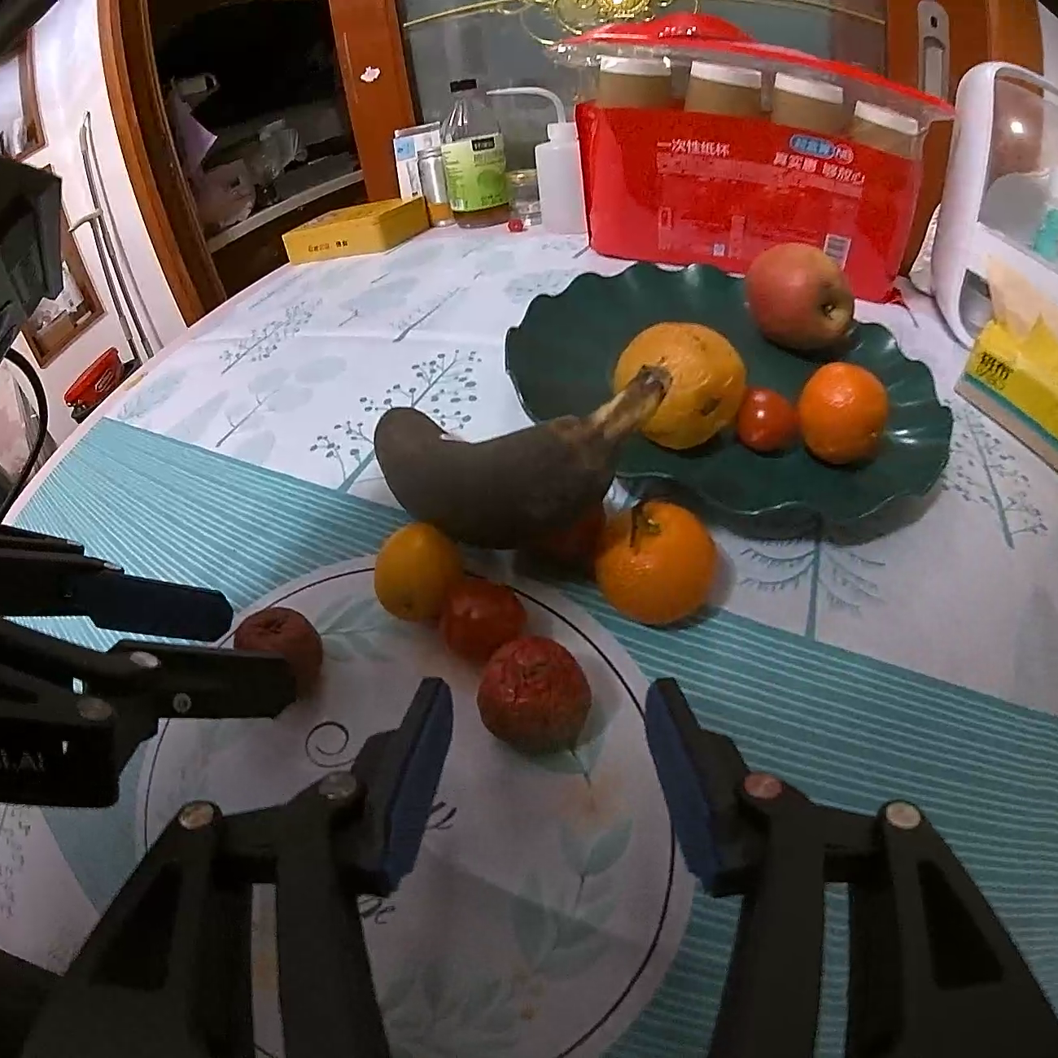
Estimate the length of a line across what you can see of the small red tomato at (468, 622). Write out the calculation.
True size ≈ 2.7 cm
Edge pixels: (443, 641), (513, 591)
Size in pixels = √((513 − 443)² + (641 − 591)²) = 86 px
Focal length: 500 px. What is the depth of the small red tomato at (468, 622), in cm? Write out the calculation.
Depth = focal length × true size / size in pixels = 500 × 2.7 / 86 = 15.7 cm
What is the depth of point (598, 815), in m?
0.130
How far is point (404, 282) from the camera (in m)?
0.396
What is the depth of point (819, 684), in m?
0.147
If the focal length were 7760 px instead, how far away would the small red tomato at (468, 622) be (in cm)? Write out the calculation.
Depth = focal length × true size / size in pixels = 7760 × 2.7 / 86 = 243.6 cm
